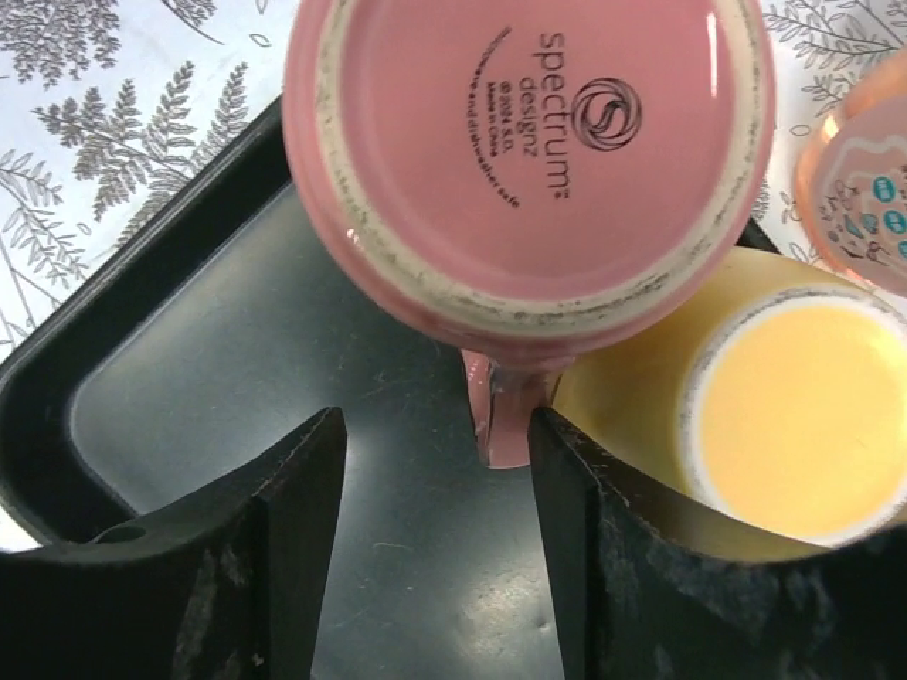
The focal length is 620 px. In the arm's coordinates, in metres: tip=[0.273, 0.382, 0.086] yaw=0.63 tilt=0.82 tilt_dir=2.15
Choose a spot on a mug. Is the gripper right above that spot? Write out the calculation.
Mug: at (527, 138)
Going straight down, the gripper lands at: (429, 386)
Gap right in the image ≈ 0.014 m
Gap up in the image ≈ 0.055 m
Image right, in the arm's axes = (cos(yaw), sin(yaw)) = (cos(0.63), sin(0.63)) = (0.808, 0.589)
Image up, in the arm's axes = (-sin(yaw), cos(yaw)) = (-0.589, 0.808)
Move = gap right × image right + gap up × image up = 0.014 × (0.808, 0.589) + 0.055 × (-0.589, 0.808) = (-0.021, 0.053) m
Target = tip + move = (0.273, 0.382) + (-0.021, 0.053) = (0.252, 0.435) m
Distance to move = √((-0.021)² + 0.053²) = 0.057 m
Lined up (within 0.02 m)? 0.057 ≥ 0.02, so no
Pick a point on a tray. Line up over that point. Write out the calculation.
Tray: at (218, 336)
Going straight down, the gripper lands at: (429, 386)
Gap right in the image ≈ -0.073 m
Gap up in the image ≈ 0.019 m
Image right, in the arm's axes = (cos(yaw), sin(yaw)) = (cos(0.63), sin(0.63)) = (0.808, 0.589)
Image up, in the arm's axes = (-sin(yaw), cos(yaw)) = (-0.589, 0.808)
Move = gap right × image right + gap up × image up = -0.073 × (0.808, 0.589) + 0.019 × (-0.589, 0.808) = (-0.070, -0.028) m
Target = tip + move = (0.273, 0.382) + (-0.070, -0.028) = (0.203, 0.354) m
Distance to move = √((-0.070)² + (-0.028)²) = 0.075 m
Lined up before moving (within 0.02 m)? 0.075 ≥ 0.02, so no
